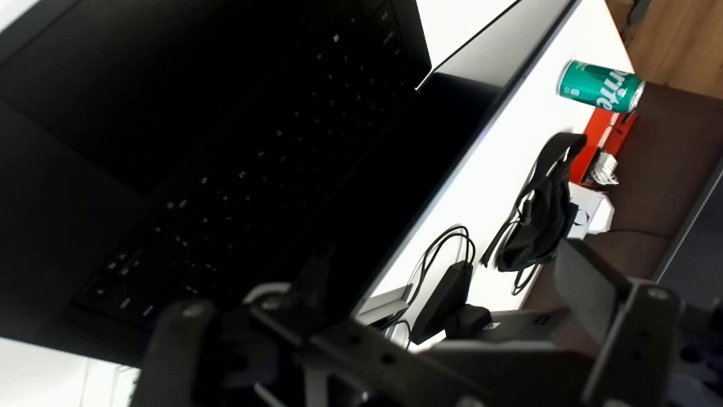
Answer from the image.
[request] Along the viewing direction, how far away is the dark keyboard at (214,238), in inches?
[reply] 11.2 in
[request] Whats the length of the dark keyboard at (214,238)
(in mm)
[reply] 286 mm
